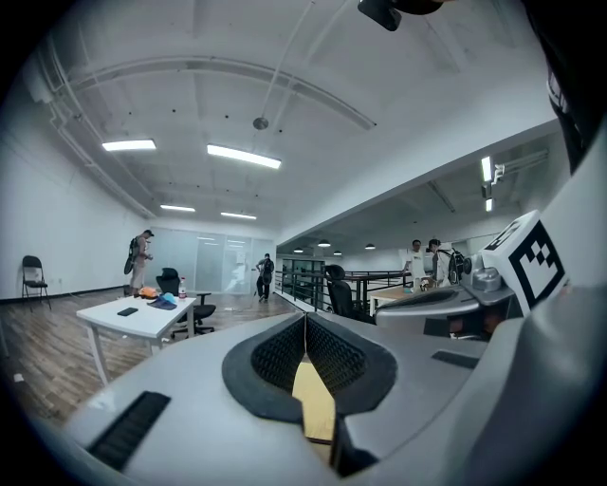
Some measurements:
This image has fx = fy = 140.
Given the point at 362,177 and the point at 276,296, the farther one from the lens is the point at 276,296.
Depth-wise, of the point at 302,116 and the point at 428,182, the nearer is the point at 302,116.
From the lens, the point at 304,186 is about 419 centimeters away.
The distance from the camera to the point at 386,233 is 632 centimeters.
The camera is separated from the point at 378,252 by 639 centimeters.
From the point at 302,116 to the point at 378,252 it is 624 centimeters.
